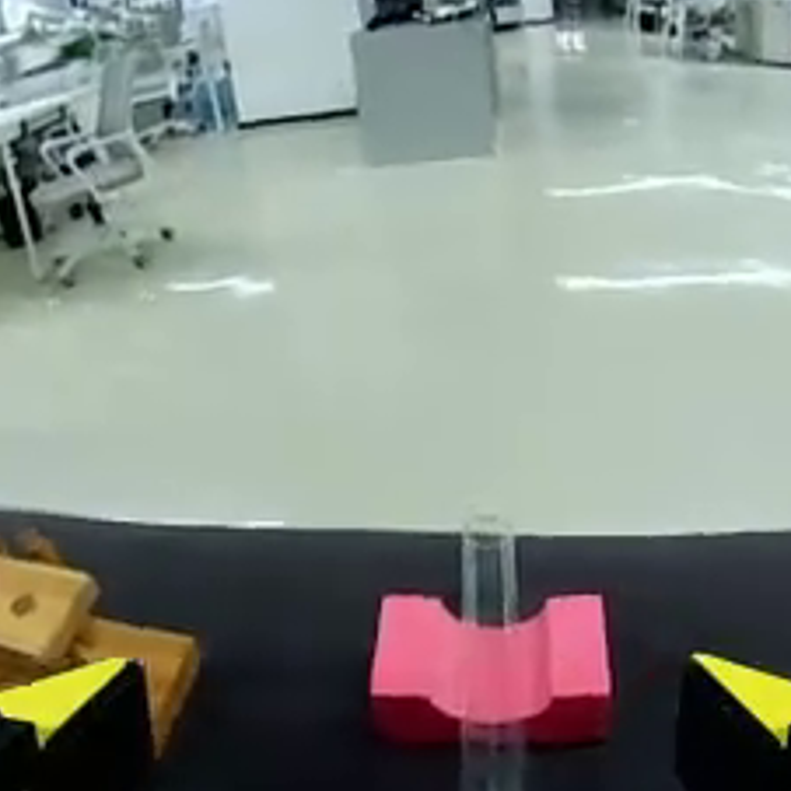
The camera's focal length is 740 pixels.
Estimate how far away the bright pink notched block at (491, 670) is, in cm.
24.6
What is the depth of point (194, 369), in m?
2.158
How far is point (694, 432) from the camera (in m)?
1.732
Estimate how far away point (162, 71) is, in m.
4.618
